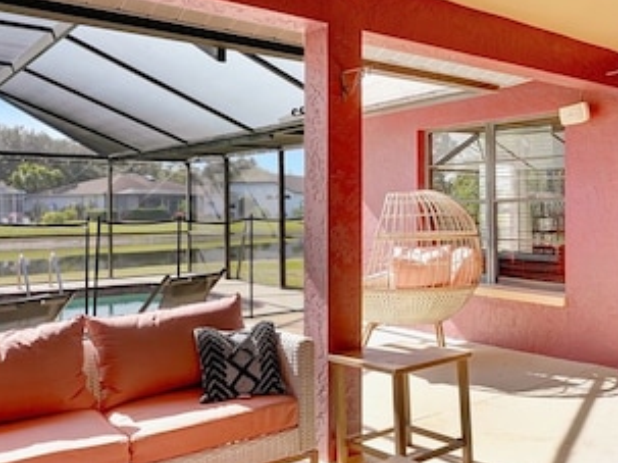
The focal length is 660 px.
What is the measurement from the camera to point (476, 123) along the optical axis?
22.0ft

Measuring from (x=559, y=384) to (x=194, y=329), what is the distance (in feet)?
9.82

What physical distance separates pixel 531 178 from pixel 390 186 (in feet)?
5.95

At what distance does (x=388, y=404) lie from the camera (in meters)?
4.56

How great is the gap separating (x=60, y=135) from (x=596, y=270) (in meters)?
7.98

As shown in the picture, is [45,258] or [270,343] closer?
[270,343]

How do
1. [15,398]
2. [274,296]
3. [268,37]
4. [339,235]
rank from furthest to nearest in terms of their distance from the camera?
[274,296], [268,37], [339,235], [15,398]

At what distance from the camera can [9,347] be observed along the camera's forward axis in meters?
3.02

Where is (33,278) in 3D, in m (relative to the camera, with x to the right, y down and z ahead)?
(-3.72, 0.66, 9.71)

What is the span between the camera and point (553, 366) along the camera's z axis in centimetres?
553

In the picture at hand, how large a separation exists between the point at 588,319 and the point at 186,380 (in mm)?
3763

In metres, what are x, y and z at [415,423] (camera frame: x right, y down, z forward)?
(0.69, 1.24, 4.19)

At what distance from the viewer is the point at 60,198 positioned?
10420 millimetres

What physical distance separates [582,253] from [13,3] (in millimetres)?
4575

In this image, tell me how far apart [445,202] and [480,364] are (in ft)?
4.94

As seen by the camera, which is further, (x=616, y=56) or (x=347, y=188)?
(x=616, y=56)

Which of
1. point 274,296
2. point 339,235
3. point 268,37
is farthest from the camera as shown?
point 274,296

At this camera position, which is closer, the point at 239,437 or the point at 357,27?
the point at 239,437

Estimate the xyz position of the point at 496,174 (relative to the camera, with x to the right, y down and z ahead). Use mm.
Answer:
(1946, -589, 6672)

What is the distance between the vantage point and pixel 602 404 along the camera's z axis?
4.34 metres

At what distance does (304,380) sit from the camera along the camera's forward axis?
3.28 metres

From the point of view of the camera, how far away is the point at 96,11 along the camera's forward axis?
394 centimetres

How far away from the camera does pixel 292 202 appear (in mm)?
9075
